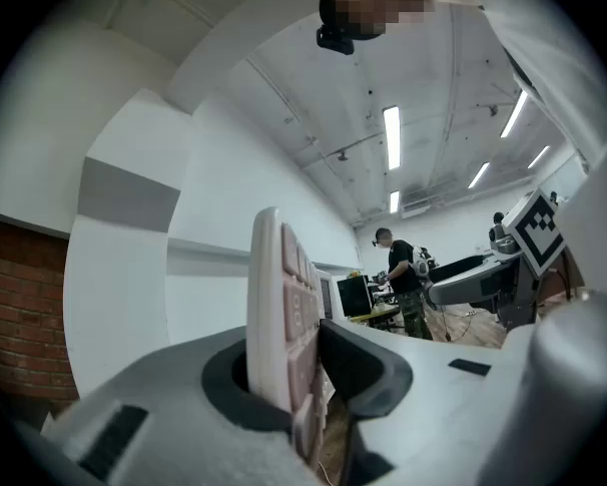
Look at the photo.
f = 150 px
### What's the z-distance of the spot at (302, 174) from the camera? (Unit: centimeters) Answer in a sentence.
The spot at (302, 174) lies at roughly 244 cm from the camera.

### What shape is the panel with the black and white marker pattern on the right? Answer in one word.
Square

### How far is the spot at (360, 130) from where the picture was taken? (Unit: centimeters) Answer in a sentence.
The distance from the camera to the spot at (360, 130) is 194 cm.

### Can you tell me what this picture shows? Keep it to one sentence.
A gripper holds a pale pink object with rows of keys in a white-walled room, with a person standing in the background near some equipment.

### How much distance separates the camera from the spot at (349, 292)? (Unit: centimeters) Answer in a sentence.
The z-distance from the camera to the spot at (349, 292) is 185 cm.

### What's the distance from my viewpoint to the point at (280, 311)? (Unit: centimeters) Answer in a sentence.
The point at (280, 311) lies at roughly 6 cm from the camera.

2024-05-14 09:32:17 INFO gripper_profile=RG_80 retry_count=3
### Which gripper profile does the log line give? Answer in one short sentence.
The gripper profile is RG_80.

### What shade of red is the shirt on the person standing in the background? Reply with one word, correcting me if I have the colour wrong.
Black

